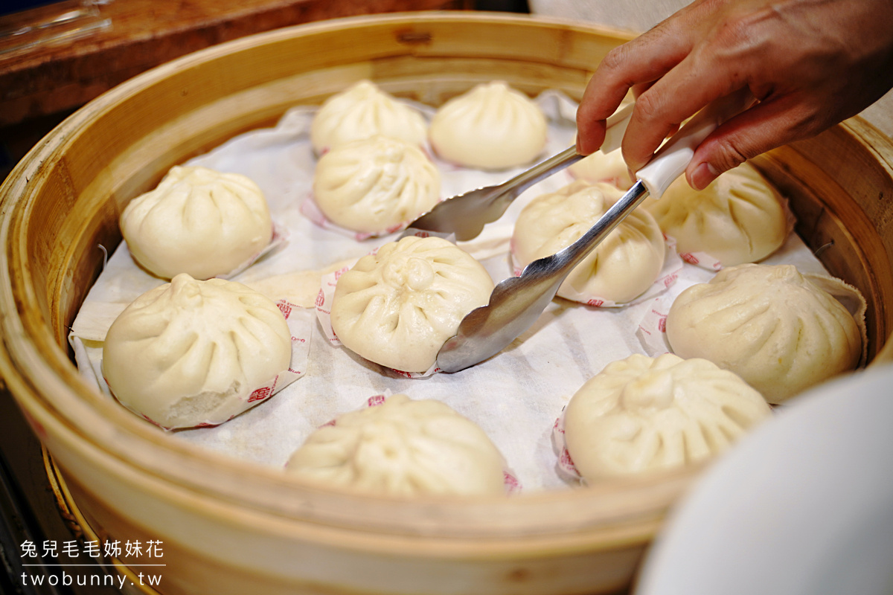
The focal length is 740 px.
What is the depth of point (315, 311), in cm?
41.2
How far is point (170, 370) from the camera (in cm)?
34.1
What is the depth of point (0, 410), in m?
0.395
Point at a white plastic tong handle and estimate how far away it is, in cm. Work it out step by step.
Location: (688, 141)
Opposite edges: (644, 184), (746, 88)
Span in the image = √((746 - 644)² + (184 - 88)²) = 140 px
Physical span ≈ 6.7 cm
Depth = focal length × physical span / span in the image = 740 × 6.7 / 140 = 35.4 cm
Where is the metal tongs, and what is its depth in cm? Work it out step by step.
Location: (554, 268)
Opposite edges: (438, 353), (746, 91)
Span in the image = √((746 - 438)² + (353 - 91)²) = 404 px
Physical span ≈ 20.0 cm
Depth = focal length × physical span / span in the image = 740 × 20.0 / 404 = 36.6 cm
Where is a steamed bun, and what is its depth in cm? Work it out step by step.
Location: (402, 451)
Opposite edges: (295, 451), (501, 457)
Span in the image = √((501 - 295)² + (457 - 451)²) = 206 px
Physical span ≈ 8.2 cm
Depth = focal length × physical span / span in the image = 740 × 8.2 / 206 = 29.5 cm
